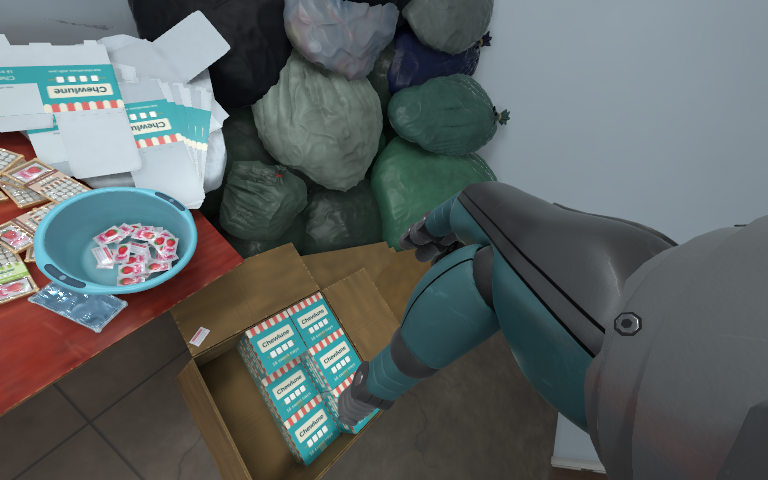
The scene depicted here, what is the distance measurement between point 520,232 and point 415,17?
5.148 ft

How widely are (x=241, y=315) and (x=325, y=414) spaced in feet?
1.61

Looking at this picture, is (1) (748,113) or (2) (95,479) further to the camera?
(1) (748,113)

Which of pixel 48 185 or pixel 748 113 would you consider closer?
pixel 48 185

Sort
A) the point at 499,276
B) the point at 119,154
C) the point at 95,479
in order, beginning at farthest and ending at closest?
the point at 95,479, the point at 119,154, the point at 499,276

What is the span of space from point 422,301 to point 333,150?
1.12m

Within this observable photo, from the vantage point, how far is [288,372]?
1057 mm

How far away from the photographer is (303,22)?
976 millimetres

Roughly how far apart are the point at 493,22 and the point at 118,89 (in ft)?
5.73

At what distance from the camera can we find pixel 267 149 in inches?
43.52

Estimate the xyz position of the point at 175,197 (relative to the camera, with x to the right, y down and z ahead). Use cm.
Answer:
(-57.7, -11.8, 77.8)

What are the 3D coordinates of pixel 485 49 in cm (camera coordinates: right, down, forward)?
(59.4, -111.5, 164.3)

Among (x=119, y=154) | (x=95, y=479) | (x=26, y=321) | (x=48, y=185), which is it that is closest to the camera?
(x=26, y=321)

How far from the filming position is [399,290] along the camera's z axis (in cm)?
135.7

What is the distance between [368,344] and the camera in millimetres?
1118

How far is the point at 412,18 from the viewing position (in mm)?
1275

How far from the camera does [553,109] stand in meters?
1.61

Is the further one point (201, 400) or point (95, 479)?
point (95, 479)

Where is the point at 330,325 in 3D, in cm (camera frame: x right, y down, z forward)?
(-20.7, 33.0, 108.5)

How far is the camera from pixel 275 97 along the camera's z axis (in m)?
1.04

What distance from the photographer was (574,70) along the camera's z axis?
1.48 meters

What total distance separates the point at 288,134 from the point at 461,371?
1.82 meters

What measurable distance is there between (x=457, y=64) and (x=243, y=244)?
4.610 feet
